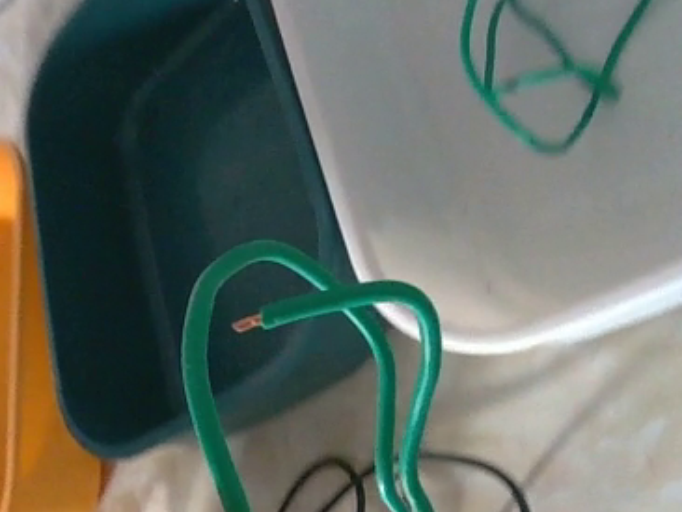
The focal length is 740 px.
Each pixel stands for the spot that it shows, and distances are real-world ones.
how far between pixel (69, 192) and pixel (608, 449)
~11.3 inches

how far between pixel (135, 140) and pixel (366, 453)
~9.4 inches

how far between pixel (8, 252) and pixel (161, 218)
~6.5 inches

